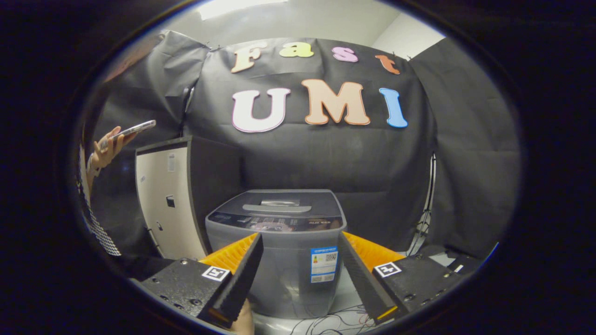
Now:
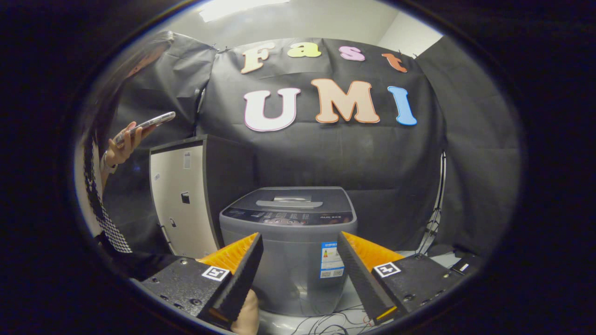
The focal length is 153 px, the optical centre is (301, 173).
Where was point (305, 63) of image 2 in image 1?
[296, 63]
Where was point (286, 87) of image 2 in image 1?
[276, 87]
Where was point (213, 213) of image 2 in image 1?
[199, 217]
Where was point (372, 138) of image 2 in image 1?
[361, 140]
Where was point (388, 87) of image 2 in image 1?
[380, 89]
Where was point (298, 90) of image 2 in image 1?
[288, 90]
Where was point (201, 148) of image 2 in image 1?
[185, 149]
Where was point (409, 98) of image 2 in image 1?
[400, 100]
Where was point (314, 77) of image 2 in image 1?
[305, 78]
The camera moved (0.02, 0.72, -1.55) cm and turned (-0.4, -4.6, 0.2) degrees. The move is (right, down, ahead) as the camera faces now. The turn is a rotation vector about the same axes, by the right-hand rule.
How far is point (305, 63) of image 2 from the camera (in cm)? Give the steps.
Same point in image 1: (296, 63)
Lens distortion: too large to triangulate
Depth ≈ 67.9 cm
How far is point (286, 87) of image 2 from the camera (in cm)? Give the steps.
Same point in image 1: (276, 87)
Lens distortion: too large to triangulate
Depth ≈ 70.0 cm
